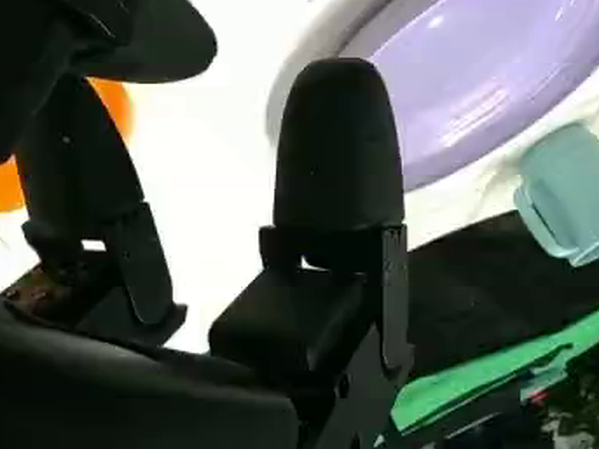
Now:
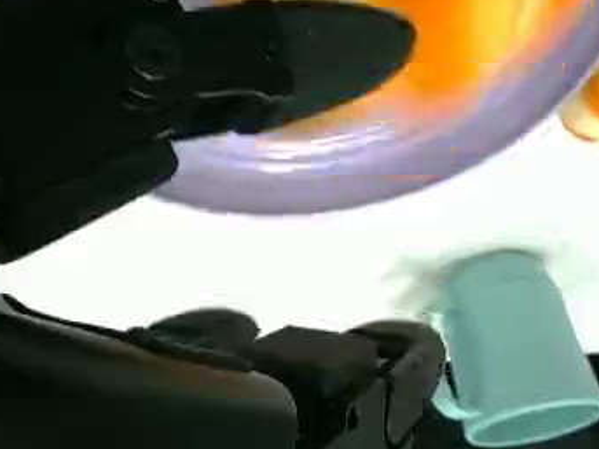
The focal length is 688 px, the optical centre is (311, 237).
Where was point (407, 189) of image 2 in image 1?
[508, 136]
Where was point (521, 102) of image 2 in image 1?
[574, 67]
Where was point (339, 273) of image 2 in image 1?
[449, 187]
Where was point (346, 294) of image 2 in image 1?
[453, 197]
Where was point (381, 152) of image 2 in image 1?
[485, 120]
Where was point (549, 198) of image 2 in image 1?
[585, 90]
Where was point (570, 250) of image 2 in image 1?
out of view
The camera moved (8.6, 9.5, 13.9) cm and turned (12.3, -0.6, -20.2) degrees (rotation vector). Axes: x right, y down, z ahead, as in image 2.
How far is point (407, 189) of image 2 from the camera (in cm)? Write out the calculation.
In image 1: (508, 136)
Lens distortion: small
With the camera's turn undone = (508, 136) rotated by (-12.3, 0.6, 20.2) degrees = (513, 357)
Shift in y = 357 - 189 = 168 px
Pixels from centre = 357 - 237 = 120 px
Depth = (focal length * move down - pixels from centre * move ahead) / shift = (688 * 9.5 - 120 * 13.9) / 168 = (6536 - 1668) / 168 = 4868 / 168 = 29.0 cm
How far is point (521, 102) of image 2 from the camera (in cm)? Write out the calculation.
In image 1: (574, 67)
Lens distortion: small
With the camera's turn undone = (574, 67) rotated by (-12.3, 0.6, 20.2) degrees = (595, 315)
Shift in y = 315 - 102 = 213 px
Pixels from centre = 315 - 237 = 78 px
Depth = (focal length * move down - pixels from centre * move ahead) / shift = (688 * 9.5 - 78 * 13.9) / 213 = (6536 - 1084.2) / 213 = 5451.8 / 213 = 25.6 cm
